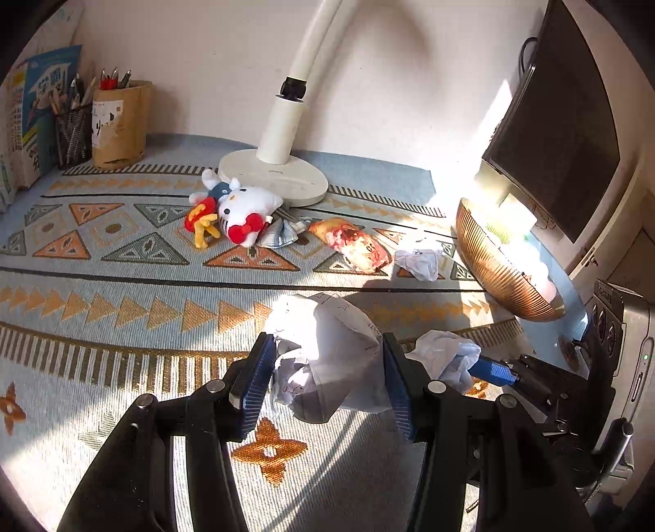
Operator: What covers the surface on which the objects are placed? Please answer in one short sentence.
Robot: The surface is covered with a patterned cloth bearing geometric designs.
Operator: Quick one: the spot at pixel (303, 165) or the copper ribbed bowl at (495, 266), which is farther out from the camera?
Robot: spot at pixel (303, 165)
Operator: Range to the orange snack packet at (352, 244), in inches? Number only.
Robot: 9.8
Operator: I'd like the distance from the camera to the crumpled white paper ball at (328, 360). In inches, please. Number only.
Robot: 3.4
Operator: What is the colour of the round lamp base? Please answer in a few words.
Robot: White.
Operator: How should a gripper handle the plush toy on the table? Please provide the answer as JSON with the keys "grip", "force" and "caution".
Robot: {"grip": "close the jaws around the soft body", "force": "gentle to moderate", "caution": "avoid pulling on small attached parts and knocking neighbouring items"}
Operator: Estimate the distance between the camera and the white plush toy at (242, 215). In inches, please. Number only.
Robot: 7.9
